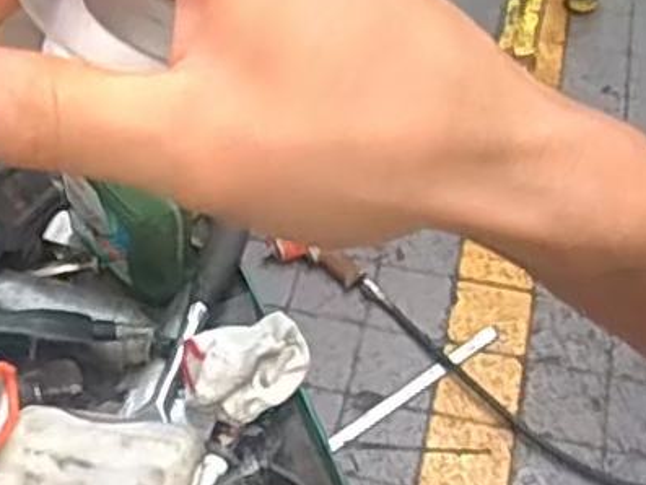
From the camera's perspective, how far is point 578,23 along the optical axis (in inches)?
99.41

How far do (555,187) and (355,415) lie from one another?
163.6 centimetres

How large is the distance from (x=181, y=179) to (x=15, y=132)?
0.036 meters

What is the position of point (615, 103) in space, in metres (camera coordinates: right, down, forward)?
(0.652, -0.310, 2.249)

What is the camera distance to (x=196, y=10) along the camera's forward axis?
0.706 feet

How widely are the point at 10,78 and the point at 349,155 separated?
0.072 metres

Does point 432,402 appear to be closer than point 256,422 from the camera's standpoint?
No

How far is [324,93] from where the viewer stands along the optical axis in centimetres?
20.4

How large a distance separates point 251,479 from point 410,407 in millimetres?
1072

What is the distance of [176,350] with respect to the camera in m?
0.802

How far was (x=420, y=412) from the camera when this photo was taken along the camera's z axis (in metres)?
1.805

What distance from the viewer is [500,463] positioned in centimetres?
174.8

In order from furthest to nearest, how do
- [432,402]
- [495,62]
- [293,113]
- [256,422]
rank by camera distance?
[432,402] → [256,422] → [495,62] → [293,113]

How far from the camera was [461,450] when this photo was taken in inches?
69.35

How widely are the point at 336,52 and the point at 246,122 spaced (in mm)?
23

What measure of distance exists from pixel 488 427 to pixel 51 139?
5.425ft

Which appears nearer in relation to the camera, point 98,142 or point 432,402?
point 98,142

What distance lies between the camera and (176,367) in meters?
0.792

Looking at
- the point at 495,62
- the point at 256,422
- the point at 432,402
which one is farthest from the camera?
the point at 432,402

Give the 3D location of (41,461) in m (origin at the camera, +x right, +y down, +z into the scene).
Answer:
(-0.178, 0.138, 0.638)

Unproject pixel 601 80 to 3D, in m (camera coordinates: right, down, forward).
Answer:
(0.645, -0.376, 2.340)

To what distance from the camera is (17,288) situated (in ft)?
2.630

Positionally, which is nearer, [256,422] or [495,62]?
[495,62]
